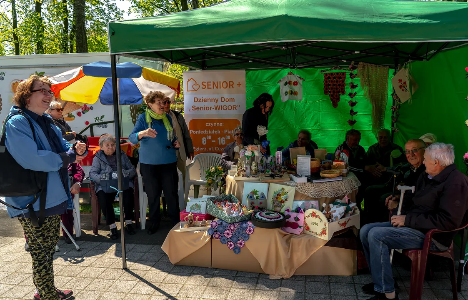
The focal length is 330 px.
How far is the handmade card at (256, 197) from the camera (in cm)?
346.1
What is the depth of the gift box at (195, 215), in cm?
356.6
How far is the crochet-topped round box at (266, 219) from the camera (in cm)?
312.7
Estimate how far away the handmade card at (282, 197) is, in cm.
336.3
